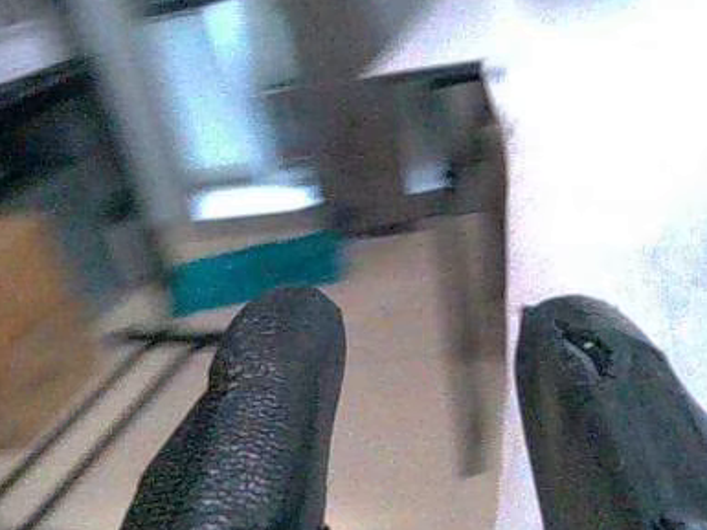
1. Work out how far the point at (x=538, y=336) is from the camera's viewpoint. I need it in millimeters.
84 millimeters
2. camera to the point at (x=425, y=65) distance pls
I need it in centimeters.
85.7 centimeters
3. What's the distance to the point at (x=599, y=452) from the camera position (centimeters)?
7.0 centimeters
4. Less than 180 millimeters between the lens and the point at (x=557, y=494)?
yes
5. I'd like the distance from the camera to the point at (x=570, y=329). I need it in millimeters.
80 millimeters
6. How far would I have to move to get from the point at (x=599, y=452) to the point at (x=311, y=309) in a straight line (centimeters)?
3.3 centimeters
